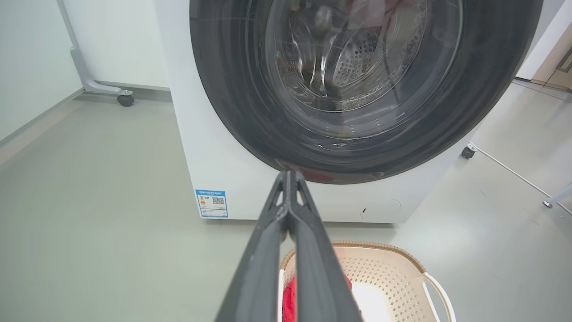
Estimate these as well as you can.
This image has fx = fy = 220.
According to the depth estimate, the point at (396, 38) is 36.6 centimetres from the camera.
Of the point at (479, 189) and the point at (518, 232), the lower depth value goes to the point at (518, 232).
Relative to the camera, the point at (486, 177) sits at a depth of 108.9 centimetres.
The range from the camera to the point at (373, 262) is 49.6 centimetres.
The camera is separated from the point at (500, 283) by 64.7 centimetres.
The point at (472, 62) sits 33.7 centimetres from the camera.
